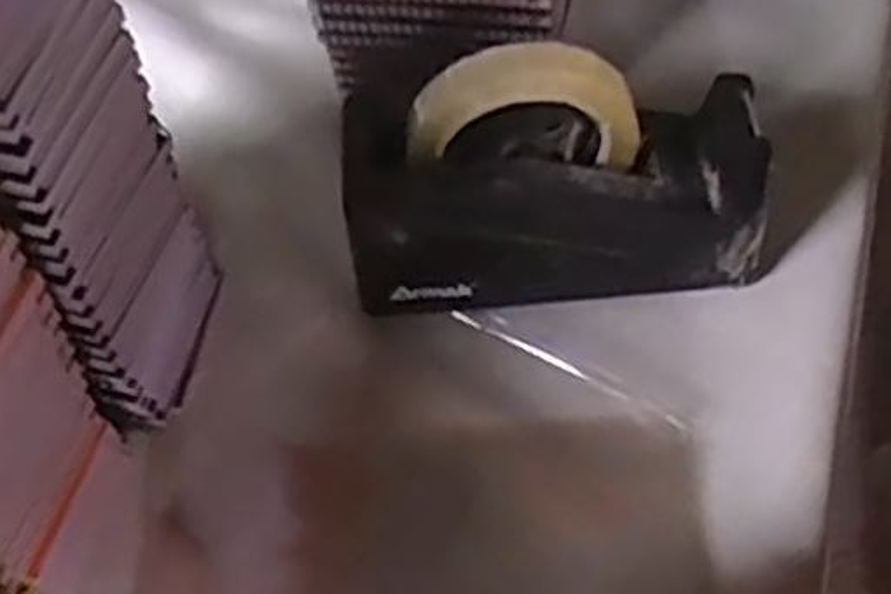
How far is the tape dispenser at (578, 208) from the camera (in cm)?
53.4
